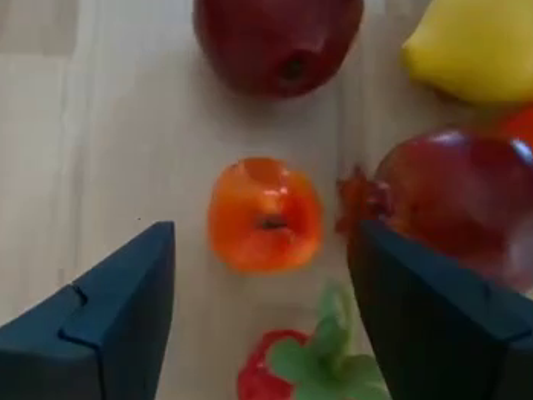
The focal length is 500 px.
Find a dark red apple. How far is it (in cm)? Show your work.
Location: (278, 8)
Endpoints: (193, 10), (362, 10)
Size in the image = 362 - 193 = 169 px
Actual size ≈ 4.5 cm
Depth = focal length · actual size / size in the image = 500 · 4.5 / 169 = 13.3 cm
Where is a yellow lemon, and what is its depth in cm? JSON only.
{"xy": [507, 26], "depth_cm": 12.7}
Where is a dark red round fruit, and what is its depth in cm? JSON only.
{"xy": [475, 208], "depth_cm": 10.8}
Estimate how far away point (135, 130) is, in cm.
15.0
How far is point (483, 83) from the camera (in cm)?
13.5
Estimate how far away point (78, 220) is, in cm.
14.2
